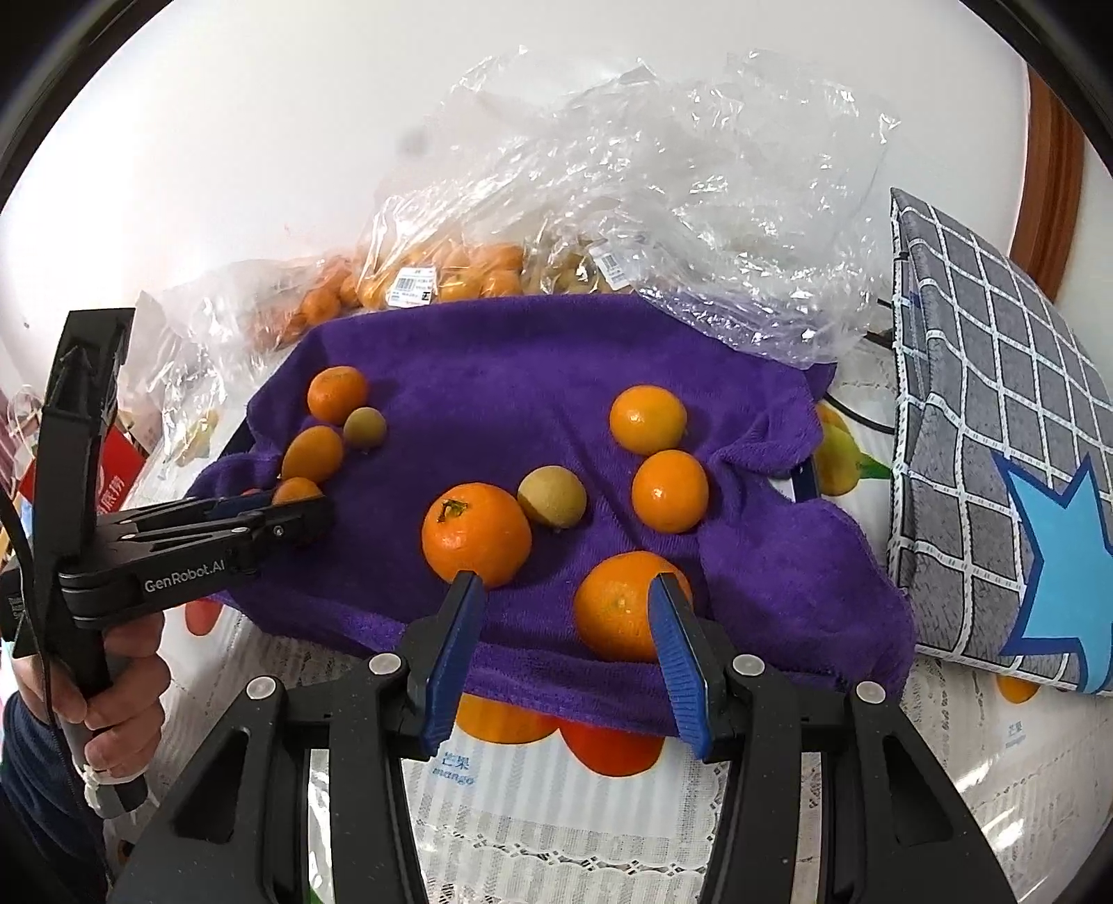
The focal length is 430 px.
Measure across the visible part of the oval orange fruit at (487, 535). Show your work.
Physical size ≈ 4.3 cm
Endpoints: (422, 525), (531, 543)
Size in the image = √((531 − 422)² + (543 − 525)²) = 110 px
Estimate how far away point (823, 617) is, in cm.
11.0
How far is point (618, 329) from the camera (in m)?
0.241
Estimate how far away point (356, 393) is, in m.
0.244
